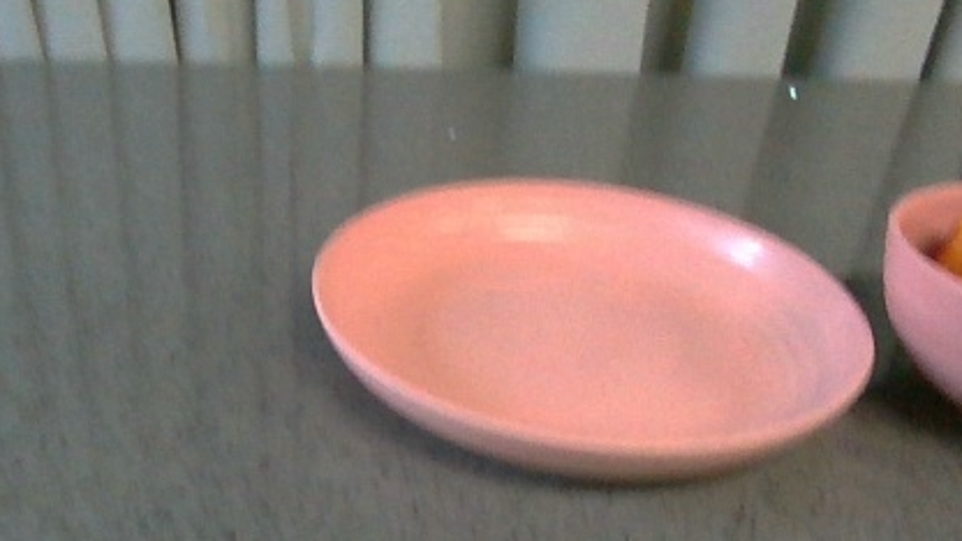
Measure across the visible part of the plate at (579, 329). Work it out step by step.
True size ≈ 17.9 cm
Edges: (313, 287), (868, 373)
Size in pixels = √((868 - 313)² + (373 - 287)²) = 562 px
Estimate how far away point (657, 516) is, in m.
0.263
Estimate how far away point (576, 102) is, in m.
0.631
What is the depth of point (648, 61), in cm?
71.8
